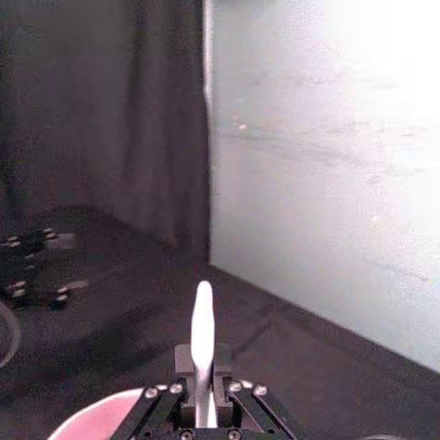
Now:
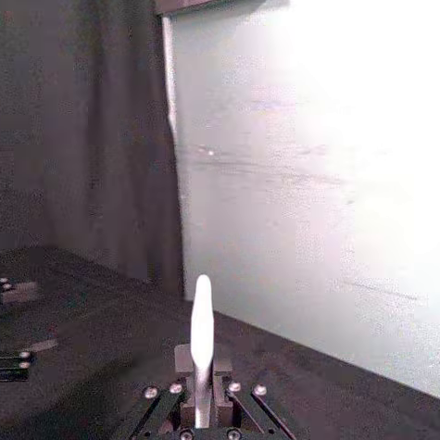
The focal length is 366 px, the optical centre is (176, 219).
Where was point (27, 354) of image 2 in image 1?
[65, 289]
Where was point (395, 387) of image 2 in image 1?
[379, 350]
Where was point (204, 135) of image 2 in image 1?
[237, 108]
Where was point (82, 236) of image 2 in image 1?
[118, 198]
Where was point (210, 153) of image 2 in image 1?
[242, 127]
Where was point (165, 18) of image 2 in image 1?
out of view
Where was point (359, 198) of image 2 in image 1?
[383, 179]
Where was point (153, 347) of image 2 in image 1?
[170, 299]
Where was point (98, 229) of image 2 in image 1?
[132, 192]
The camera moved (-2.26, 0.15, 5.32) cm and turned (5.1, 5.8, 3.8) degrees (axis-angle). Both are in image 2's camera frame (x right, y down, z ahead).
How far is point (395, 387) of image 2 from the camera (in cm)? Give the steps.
Same point in image 1: (379, 350)
Lens distortion: small
With the camera's turn undone = (379, 350) rotated by (-5.1, -5.8, -3.8) degrees = (348, 368)
Parallax in x = 348 − 395 = -47 px
Pixels from centre = 348 − 176 = 172 px
Depth = (focal length × move right − pixels from centre × move ahead) ÷ parallax = (366 × (-2.26) − 172 × 5.32) ÷ (-47) = (-827.16 − 915.04) ÷ (-47) = -1742.2 ÷ (-47) = 37.1 cm
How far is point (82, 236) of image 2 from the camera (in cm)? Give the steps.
Same point in image 1: (118, 198)
Lens distortion: small
With the camera's turn undone = (118, 198) rotated by (-5.1, -5.8, -3.8) degrees = (79, 236)
Parallax in x = 79 − 82 = -3 px, too small to triangulate
Estimated depth ≈ 87.5 cm
